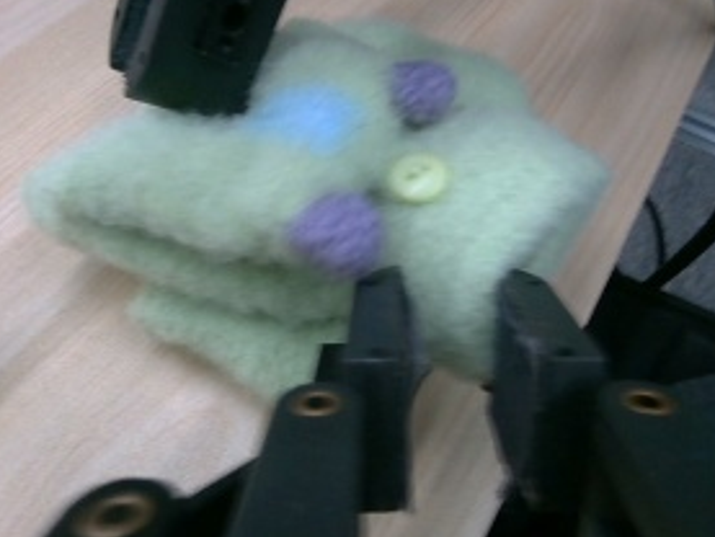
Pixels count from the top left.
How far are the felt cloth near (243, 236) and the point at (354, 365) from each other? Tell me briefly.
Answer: Around 0.046 m.
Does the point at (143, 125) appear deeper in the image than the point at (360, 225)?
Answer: Yes.
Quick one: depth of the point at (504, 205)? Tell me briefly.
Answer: Roughly 0.094 m from the viewpoint.
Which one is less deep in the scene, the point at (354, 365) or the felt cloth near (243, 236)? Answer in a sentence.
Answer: The point at (354, 365) is the nearer one.
